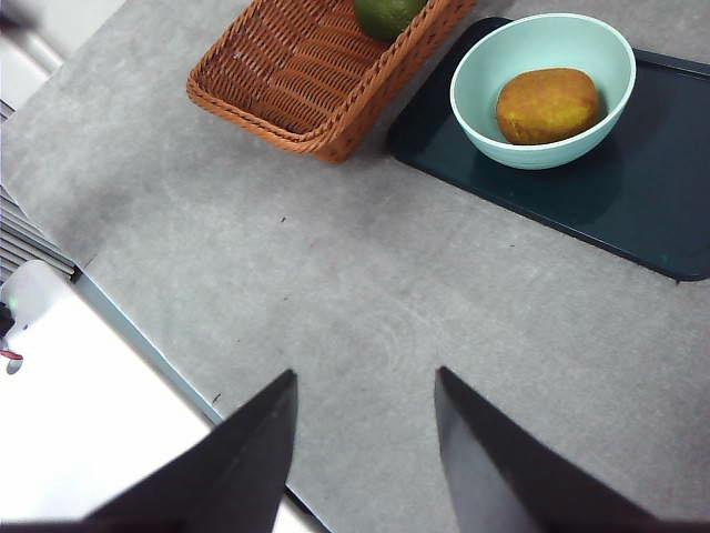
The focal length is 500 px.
**In the gripper frame, how far must I translate up or down so I'm aligned with the brownish-yellow fruit?**
Up 4.9 centimeters

**Q: in the tool frame, how should the end effector translate to align with the bowl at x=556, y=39?**
Right 14.3 centimeters, up 9.3 centimeters

**How far left/right must the TCP travel to sit in line with the black tray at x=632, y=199?**
Right 18.3 centimeters

**How should I move — left/right, up/down — so the gripper aims at the green fruit?**
Right 1.7 centimeters, up 11.3 centimeters

**need to line the fingers up with the brownish-yellow fruit, which way, left or right?**
Right

